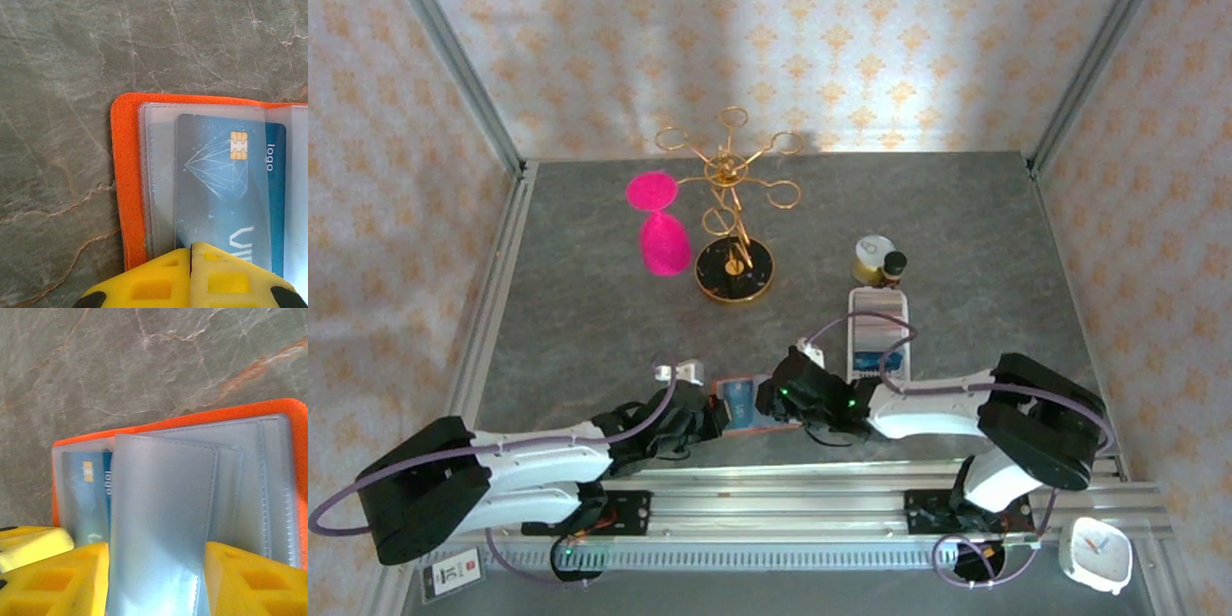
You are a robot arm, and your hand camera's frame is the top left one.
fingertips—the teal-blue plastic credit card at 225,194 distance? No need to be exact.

1 in

